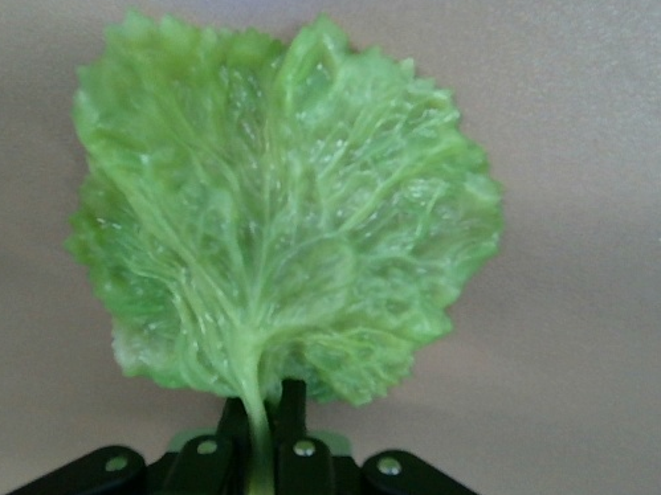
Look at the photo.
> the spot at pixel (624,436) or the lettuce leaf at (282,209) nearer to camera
lettuce leaf at (282,209)
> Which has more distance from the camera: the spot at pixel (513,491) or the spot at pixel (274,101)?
spot at pixel (513,491)
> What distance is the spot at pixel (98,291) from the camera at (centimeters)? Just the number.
13.7
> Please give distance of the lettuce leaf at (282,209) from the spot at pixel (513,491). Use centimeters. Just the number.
12.5
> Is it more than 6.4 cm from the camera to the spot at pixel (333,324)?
yes
